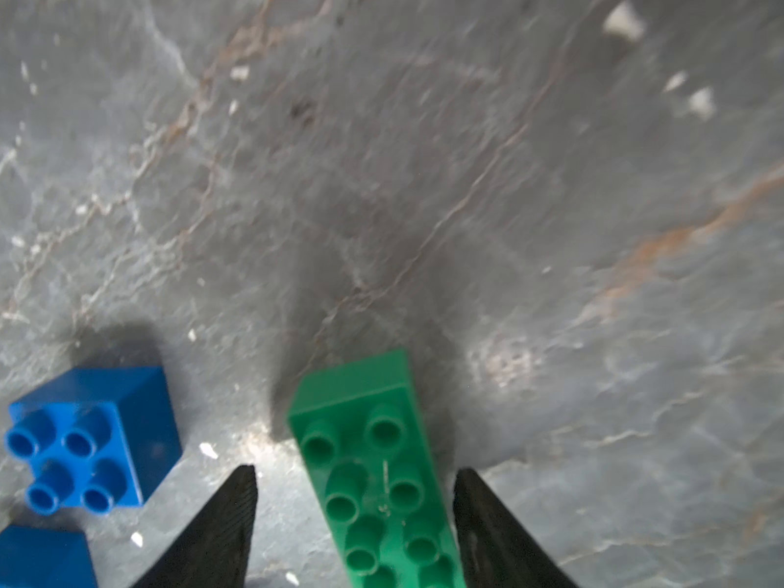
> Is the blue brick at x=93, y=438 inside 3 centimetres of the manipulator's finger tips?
nope
